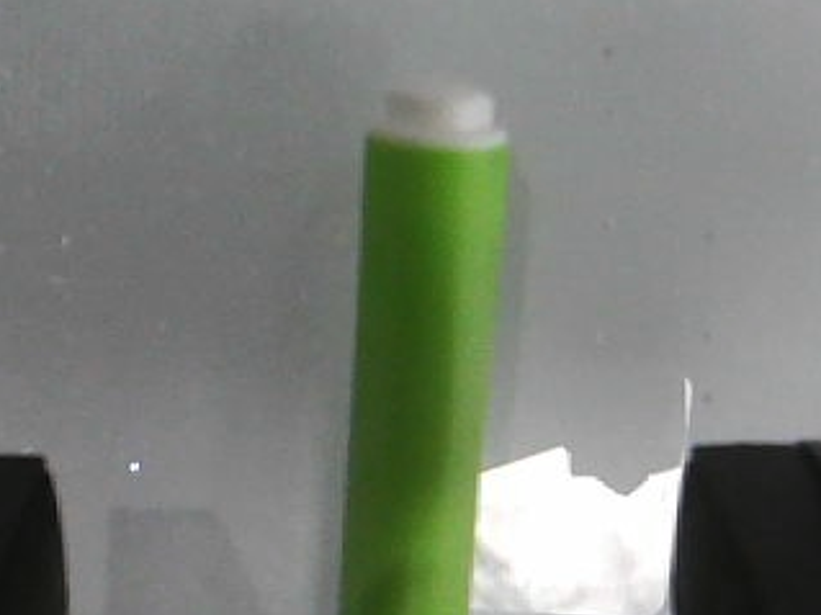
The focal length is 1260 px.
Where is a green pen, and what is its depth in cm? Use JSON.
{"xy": [438, 155], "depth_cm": 14.2}
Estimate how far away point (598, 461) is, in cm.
15.7
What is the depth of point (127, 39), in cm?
14.8
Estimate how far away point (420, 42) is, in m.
0.149
